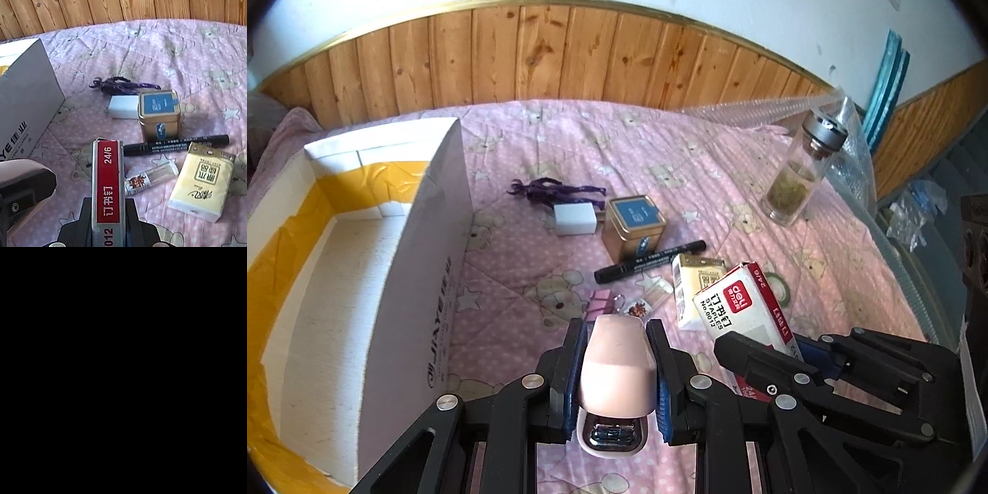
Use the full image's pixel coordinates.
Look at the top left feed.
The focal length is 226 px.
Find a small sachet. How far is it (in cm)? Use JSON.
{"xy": [150, 178], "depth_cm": 24.3}
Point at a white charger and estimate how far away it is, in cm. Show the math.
Position in the image: (124, 107)
Opposite edges: (122, 119), (123, 95)
Size in pixels = sqrt((123 - 122)**2 + (119 - 95)**2) = 24 px
Real size ~ 3.5 cm
Depth = focal length * real size / size in pixels = 226 * 3.5 / 24 = 33.0 cm
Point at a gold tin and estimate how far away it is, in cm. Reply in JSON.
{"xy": [159, 114], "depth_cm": 24.5}
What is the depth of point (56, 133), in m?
0.333
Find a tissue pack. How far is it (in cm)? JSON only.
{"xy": [203, 182], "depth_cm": 20.5}
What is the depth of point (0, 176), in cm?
12.0
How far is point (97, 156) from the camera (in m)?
0.108
